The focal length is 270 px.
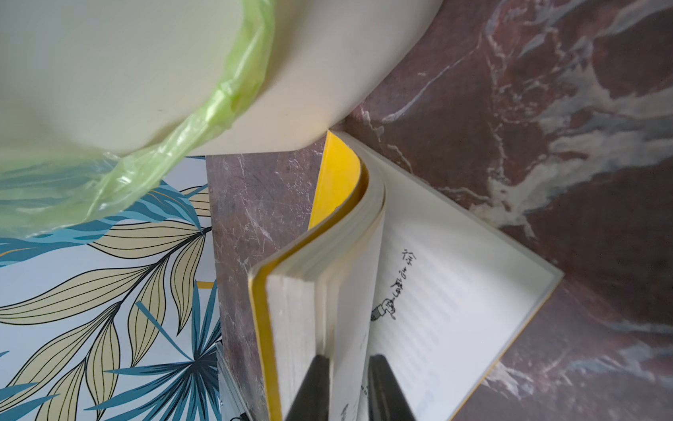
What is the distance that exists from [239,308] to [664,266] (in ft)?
1.624

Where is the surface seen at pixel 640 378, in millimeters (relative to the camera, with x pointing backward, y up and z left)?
(-81, -50, -98)

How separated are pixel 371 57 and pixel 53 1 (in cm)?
10.0

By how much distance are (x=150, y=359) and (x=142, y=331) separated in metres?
0.066

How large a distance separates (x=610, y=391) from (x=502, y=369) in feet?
0.118

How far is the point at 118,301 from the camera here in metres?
0.548

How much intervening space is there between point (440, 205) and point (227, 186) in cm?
38.7

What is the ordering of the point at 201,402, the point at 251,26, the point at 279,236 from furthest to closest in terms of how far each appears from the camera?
the point at 201,402, the point at 279,236, the point at 251,26

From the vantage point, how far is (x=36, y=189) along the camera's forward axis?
122 millimetres

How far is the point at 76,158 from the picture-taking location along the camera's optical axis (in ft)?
0.398

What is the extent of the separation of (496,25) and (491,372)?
0.140 metres

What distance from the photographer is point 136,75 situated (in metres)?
0.089

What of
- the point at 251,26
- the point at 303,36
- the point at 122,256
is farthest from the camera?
the point at 122,256

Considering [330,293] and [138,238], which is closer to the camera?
[330,293]

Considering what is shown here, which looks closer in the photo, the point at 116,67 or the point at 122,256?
the point at 116,67

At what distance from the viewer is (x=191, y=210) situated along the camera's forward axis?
0.604 m

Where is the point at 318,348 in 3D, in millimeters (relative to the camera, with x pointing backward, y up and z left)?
(-88, -42, 6)

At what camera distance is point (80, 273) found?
0.508 meters

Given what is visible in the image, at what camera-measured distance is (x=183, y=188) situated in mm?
587

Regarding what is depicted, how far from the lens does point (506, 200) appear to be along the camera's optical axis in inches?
4.28

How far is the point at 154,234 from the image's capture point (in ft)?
1.866

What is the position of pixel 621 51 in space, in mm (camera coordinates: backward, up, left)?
(-78, 45, -87)

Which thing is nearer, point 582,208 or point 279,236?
point 582,208
